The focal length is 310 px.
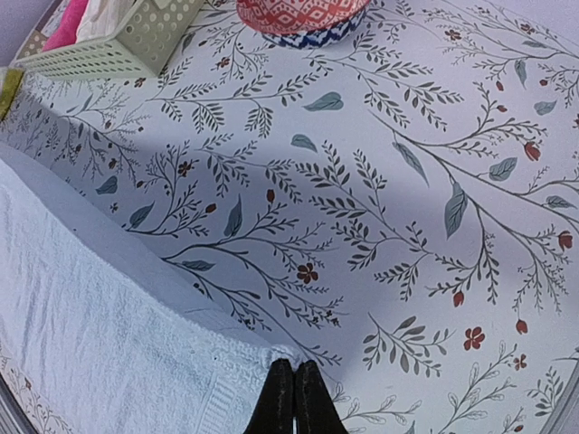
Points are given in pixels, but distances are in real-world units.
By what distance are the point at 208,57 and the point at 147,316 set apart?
25.1 cm

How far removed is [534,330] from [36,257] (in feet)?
1.624

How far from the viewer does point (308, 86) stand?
24.4 centimetres

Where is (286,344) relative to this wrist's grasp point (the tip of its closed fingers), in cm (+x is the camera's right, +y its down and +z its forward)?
(-0.5, 3.8, 11.1)

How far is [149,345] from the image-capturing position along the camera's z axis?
22.2cm

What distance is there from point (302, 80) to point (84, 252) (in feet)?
0.839

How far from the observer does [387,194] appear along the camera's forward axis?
0.210 meters

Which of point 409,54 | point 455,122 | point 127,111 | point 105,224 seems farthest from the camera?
point 127,111

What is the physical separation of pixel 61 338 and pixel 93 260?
11.3 centimetres

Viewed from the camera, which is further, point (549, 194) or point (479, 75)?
point (479, 75)

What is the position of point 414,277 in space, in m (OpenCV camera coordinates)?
(0.083, 0.042, 0.194)

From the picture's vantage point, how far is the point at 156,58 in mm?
273

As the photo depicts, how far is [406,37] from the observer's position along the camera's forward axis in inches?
9.19

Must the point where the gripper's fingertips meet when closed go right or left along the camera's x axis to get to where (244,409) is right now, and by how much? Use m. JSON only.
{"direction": "left", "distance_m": 0.035}

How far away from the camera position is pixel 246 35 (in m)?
0.275

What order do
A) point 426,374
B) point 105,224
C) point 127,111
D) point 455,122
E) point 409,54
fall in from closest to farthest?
point 426,374 < point 455,122 < point 409,54 < point 105,224 < point 127,111

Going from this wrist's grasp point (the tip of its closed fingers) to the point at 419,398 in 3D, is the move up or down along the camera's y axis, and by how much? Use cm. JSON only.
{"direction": "down", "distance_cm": 7.4}

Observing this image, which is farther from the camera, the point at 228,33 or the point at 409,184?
the point at 228,33

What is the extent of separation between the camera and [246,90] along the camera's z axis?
25.8cm

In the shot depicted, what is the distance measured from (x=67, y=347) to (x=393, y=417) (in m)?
0.318

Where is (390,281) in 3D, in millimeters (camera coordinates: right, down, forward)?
(67, 45, 197)

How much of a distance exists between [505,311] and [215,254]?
21.8 cm

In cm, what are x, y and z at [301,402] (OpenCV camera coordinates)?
(0.3, 5.0, 7.1)

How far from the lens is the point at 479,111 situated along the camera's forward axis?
20.5cm

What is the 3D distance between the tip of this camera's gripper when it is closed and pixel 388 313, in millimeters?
119

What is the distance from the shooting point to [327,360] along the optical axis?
0.195 meters
